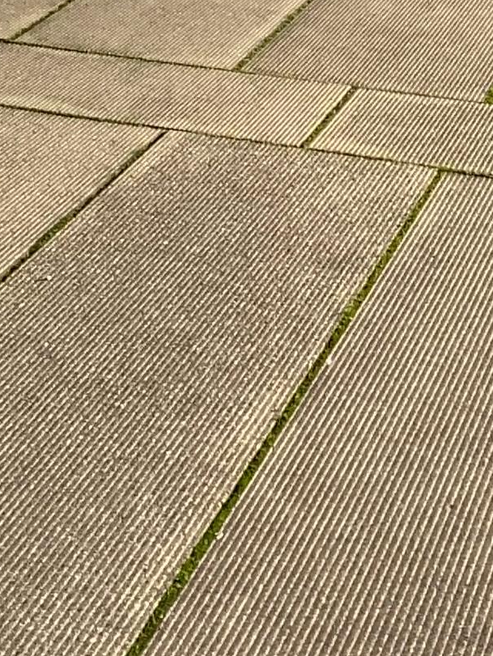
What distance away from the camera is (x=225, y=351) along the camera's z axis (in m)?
2.49

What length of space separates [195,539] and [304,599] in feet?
5.02

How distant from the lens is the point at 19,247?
2.88 metres

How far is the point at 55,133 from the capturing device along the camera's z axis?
132 inches

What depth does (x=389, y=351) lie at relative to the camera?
8.05 feet

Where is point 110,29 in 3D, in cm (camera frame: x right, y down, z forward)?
(-42, -91, 390)

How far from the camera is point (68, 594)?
2.01 meters

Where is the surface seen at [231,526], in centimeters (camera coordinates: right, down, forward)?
(-2, 32, 212)

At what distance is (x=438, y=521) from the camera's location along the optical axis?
207cm

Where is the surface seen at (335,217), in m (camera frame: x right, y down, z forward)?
(0.20, -0.25, 2.88)

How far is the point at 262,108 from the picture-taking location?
11.1ft

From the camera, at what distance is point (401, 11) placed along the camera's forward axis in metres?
3.88

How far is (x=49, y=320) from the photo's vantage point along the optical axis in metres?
2.63
